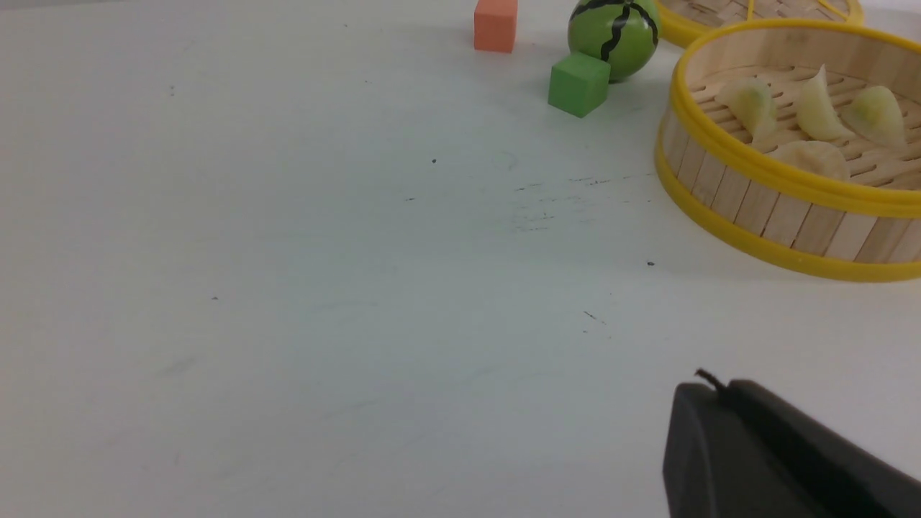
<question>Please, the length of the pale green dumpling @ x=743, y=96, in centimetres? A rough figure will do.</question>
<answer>close to 5 cm</answer>
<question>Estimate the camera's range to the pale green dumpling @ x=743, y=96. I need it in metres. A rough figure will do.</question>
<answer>Roughly 0.46 m from the viewpoint.</answer>
